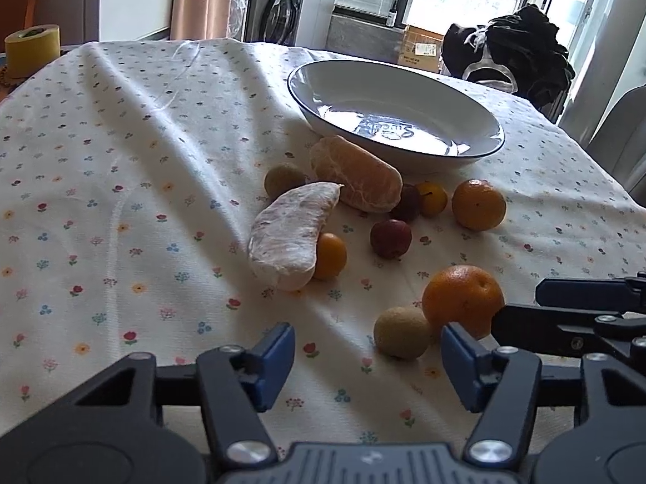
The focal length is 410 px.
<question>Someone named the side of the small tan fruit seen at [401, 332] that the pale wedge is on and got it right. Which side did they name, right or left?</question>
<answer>left</answer>
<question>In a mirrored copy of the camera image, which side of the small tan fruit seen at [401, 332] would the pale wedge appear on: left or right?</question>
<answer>right</answer>
